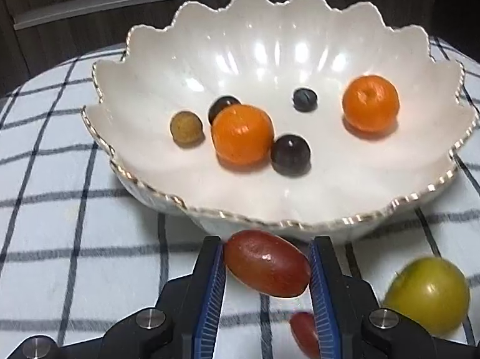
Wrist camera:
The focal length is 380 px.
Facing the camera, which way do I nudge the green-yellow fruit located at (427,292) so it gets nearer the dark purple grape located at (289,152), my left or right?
Right.
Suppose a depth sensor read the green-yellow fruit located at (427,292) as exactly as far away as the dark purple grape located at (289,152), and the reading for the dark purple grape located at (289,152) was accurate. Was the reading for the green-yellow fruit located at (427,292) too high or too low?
Too high.
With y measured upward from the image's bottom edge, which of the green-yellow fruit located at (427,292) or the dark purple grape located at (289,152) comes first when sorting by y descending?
The dark purple grape.
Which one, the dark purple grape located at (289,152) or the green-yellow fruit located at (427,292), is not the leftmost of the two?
The green-yellow fruit.
